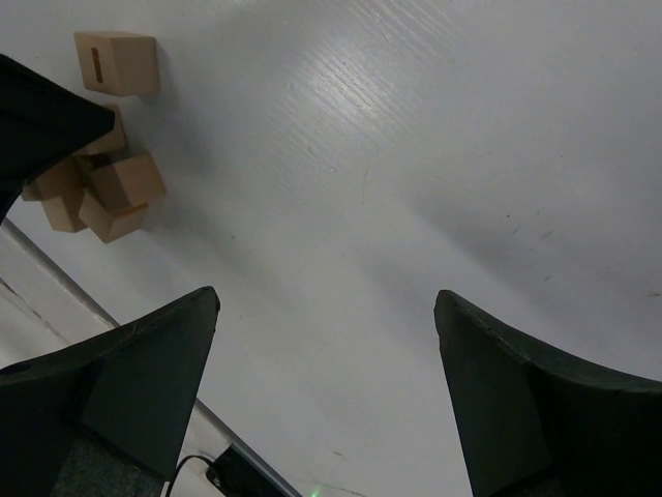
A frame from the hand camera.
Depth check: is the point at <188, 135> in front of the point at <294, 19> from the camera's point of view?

no

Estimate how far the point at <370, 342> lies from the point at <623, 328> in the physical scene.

approximately 13.7 centimetres

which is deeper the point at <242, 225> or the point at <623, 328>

the point at <242, 225>

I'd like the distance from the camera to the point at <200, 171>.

approximately 26.4 centimetres

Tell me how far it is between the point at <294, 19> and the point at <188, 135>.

approximately 10.3 centimetres

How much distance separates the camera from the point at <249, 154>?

approximately 24.2 centimetres

